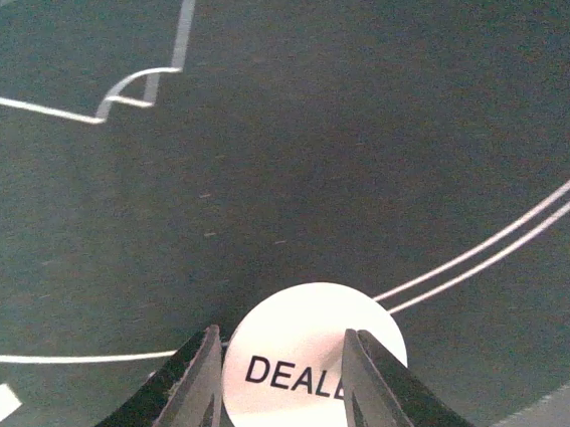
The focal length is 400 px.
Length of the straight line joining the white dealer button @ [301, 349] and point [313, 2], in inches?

Around 3.2 in.

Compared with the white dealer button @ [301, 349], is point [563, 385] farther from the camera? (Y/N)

Y.

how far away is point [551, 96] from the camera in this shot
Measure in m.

Around 0.102 m.

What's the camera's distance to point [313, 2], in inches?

Around 3.5 in.

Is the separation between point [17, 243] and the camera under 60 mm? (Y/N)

N.

